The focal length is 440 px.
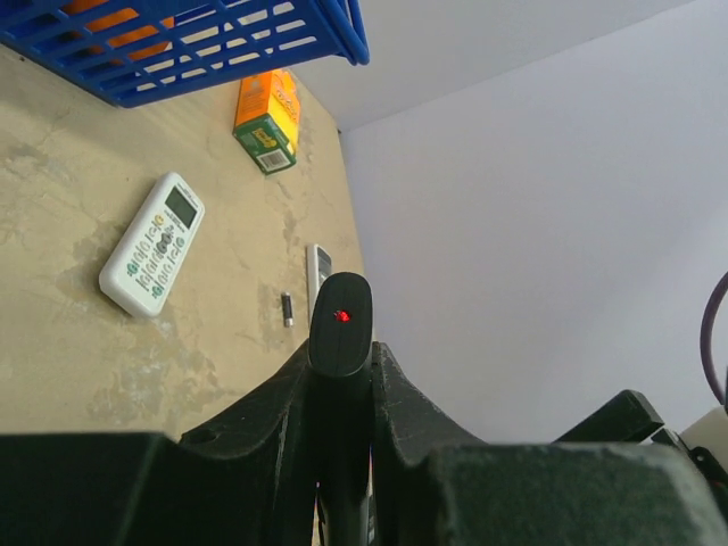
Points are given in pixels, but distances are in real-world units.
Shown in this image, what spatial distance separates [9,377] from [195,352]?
146 millimetres

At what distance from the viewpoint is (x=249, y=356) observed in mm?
450

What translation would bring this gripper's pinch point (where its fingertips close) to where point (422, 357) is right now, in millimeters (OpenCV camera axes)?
(106, 130, 697)

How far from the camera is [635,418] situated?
212 mm

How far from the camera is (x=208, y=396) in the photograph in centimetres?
38.0

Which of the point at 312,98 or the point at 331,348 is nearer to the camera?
the point at 331,348

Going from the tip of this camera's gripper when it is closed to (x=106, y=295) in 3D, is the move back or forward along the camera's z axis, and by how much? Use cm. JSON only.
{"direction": "forward", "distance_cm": 15.8}

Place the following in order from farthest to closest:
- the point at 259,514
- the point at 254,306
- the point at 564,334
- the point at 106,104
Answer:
the point at 564,334 → the point at 254,306 → the point at 106,104 → the point at 259,514

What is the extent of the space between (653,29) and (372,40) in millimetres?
529

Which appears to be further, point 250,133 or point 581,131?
point 581,131

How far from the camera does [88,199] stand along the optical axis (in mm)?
311

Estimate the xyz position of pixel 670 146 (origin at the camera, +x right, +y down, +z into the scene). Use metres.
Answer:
(0.522, -0.228, 0.765)

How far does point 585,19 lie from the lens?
785mm

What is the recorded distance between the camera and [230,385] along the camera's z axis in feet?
1.343

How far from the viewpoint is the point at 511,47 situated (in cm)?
81.7

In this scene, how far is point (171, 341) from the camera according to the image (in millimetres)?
353

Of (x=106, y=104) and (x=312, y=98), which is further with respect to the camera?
(x=312, y=98)

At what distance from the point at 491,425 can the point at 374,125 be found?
0.659 m

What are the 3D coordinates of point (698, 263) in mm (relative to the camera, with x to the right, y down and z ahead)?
(537, -22, 719)

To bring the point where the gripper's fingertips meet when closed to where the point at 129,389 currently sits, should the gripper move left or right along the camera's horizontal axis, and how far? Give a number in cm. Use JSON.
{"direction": "left", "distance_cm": 16.0}

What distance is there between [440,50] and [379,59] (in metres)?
0.112

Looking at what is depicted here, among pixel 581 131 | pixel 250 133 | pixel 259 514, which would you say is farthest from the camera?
pixel 581 131

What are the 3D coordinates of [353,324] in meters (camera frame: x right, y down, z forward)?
(-0.004, 0.012, 0.107)

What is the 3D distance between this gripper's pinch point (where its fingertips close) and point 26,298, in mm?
221

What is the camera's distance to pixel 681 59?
78.3cm

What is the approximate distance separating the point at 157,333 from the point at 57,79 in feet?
0.643

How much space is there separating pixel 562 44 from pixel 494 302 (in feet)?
1.675
